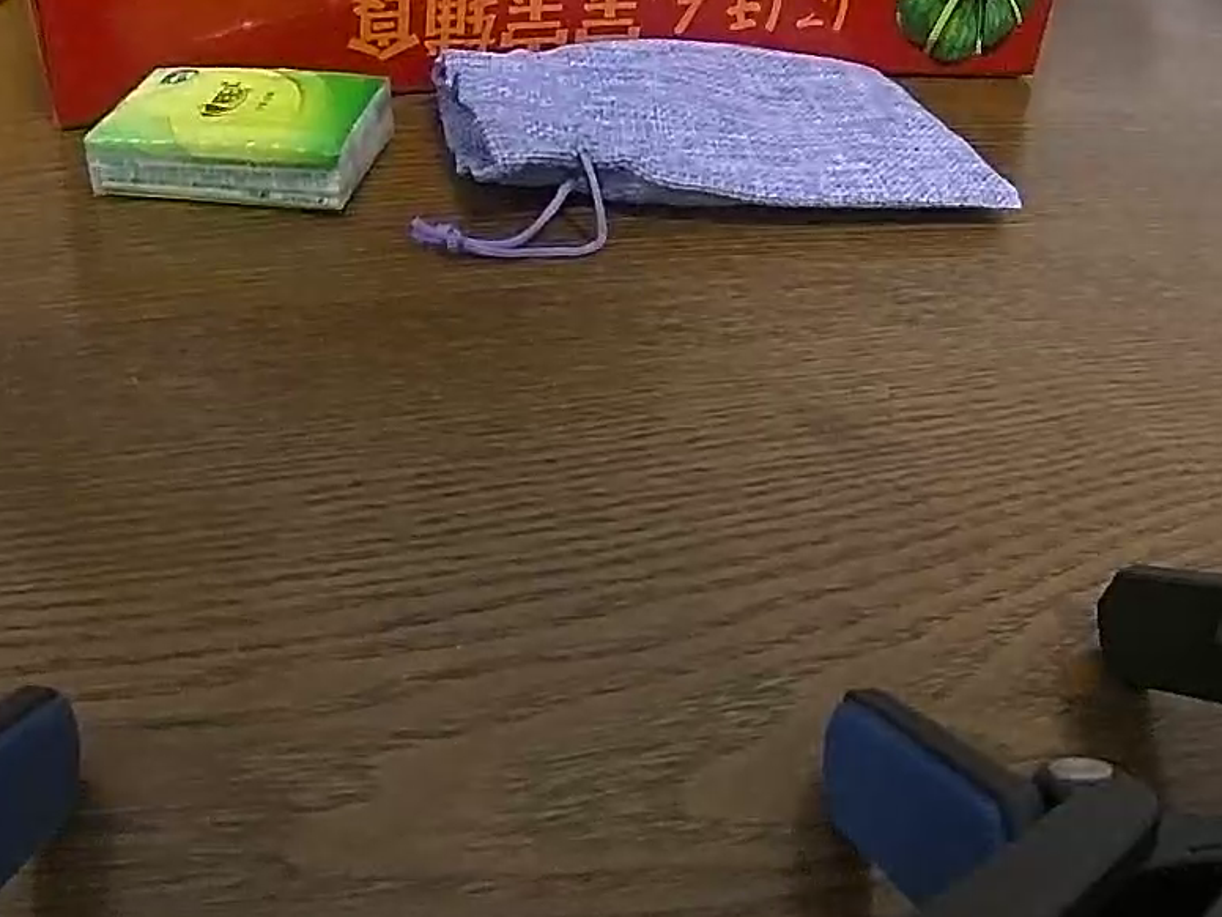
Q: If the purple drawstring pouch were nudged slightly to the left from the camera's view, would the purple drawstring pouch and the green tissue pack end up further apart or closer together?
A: closer together
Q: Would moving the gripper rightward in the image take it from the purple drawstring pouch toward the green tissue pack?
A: no
